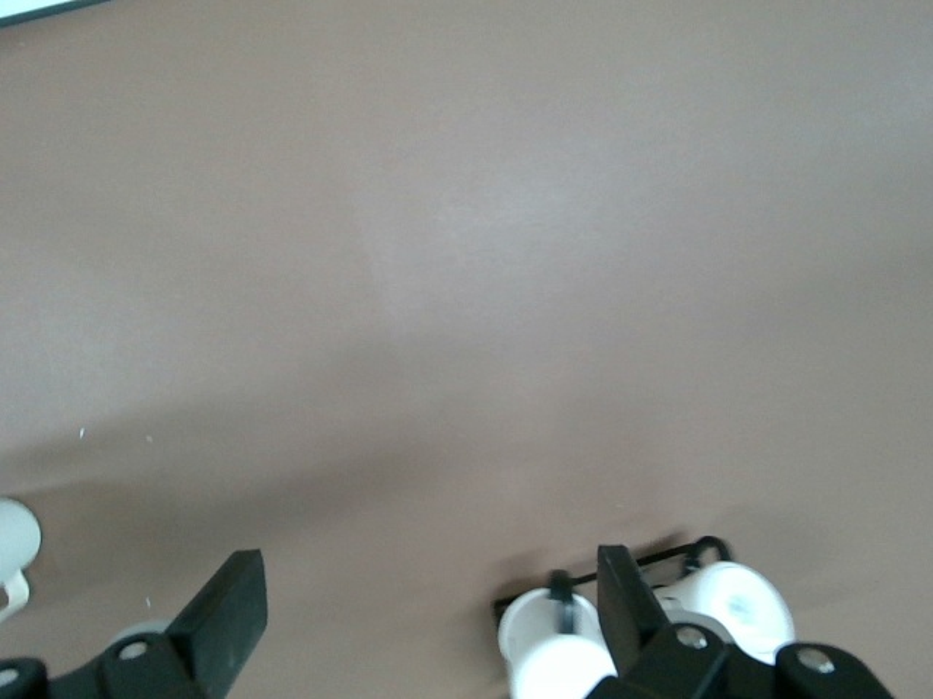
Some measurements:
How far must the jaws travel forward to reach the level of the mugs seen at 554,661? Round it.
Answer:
26 centimetres.
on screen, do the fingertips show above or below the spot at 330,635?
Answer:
Above.
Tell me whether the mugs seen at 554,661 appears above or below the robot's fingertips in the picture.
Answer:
Below.
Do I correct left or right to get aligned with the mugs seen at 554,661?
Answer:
Right.
